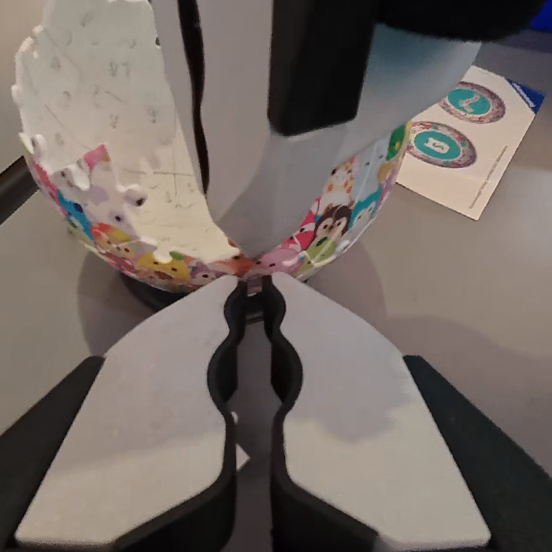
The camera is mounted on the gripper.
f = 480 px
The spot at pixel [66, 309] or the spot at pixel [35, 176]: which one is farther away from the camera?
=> spot at pixel [66, 309]
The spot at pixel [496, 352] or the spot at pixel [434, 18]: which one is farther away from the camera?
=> spot at pixel [496, 352]
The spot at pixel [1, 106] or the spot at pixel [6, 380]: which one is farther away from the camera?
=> spot at pixel [1, 106]
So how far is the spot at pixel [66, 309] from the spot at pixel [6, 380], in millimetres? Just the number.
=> 36
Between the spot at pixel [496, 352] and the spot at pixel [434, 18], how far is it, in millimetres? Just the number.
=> 171
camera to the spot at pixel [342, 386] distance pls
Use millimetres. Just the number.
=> 86
